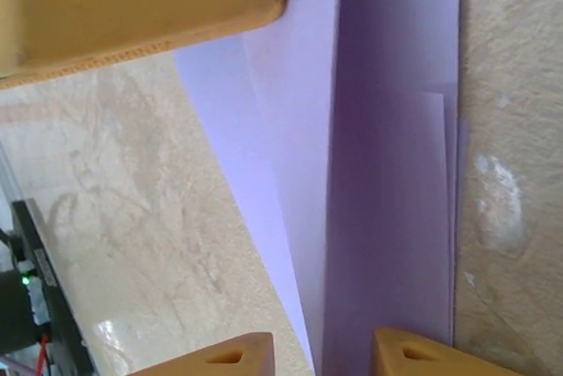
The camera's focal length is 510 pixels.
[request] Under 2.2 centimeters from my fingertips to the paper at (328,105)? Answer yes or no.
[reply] No
